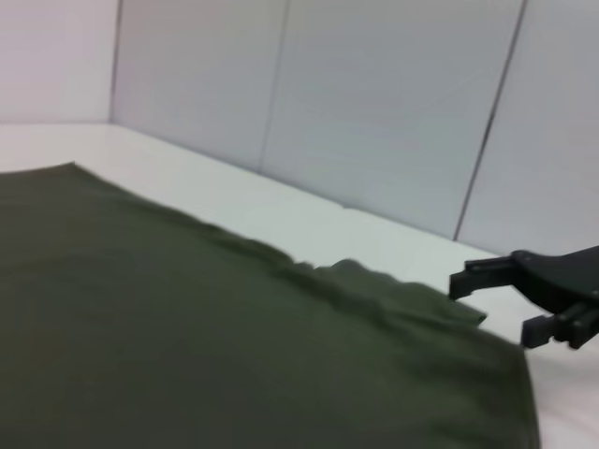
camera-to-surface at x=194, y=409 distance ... 15 inches
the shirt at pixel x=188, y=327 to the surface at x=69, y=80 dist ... 32 inches
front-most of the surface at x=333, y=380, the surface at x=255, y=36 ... The surface at x=333, y=380
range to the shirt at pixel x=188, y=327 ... 19 inches
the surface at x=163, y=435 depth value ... 14 inches
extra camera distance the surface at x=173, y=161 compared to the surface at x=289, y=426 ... 26 inches
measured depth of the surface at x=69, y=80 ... 43 inches
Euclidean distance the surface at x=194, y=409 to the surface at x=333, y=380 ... 5 inches
